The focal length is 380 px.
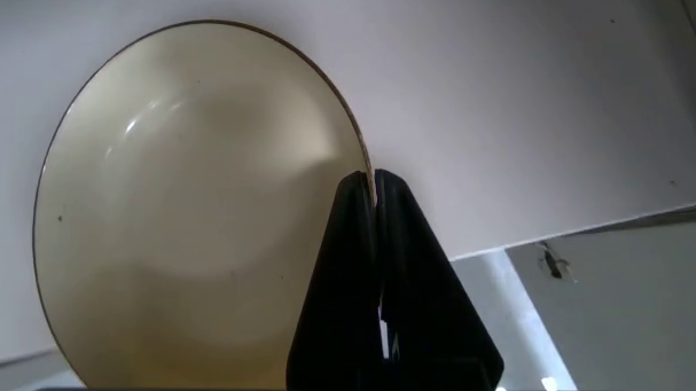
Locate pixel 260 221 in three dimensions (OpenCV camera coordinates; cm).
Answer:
(-3.9, 1.2, 16.6)

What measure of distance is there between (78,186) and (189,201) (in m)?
0.048

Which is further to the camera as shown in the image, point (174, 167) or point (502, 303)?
point (502, 303)

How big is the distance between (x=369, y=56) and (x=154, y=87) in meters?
0.098

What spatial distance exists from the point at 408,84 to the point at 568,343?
400mm

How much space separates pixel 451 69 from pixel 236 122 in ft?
0.330

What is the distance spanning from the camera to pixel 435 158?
0.577 feet

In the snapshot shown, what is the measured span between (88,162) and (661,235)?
30.8 centimetres

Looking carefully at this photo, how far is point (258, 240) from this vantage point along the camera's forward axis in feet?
0.542

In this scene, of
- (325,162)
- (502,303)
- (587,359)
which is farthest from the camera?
(502,303)

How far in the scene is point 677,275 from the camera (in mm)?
224

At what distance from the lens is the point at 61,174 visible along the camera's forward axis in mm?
160

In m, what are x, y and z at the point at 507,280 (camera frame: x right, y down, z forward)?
(0.236, 0.126, 0.558)

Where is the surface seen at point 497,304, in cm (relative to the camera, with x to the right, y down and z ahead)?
(21.9, 16.0, 55.3)

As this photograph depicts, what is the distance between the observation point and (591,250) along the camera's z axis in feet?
0.981

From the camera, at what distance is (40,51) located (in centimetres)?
19.4

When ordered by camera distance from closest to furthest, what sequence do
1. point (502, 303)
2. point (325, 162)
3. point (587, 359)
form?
point (325, 162), point (587, 359), point (502, 303)

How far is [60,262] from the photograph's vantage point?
158mm

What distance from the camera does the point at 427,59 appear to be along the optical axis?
17.2cm

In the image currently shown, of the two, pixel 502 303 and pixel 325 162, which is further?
pixel 502 303

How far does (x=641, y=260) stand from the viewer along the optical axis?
24.8 centimetres

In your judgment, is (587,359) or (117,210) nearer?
(117,210)

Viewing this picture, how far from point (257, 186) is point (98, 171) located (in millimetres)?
74
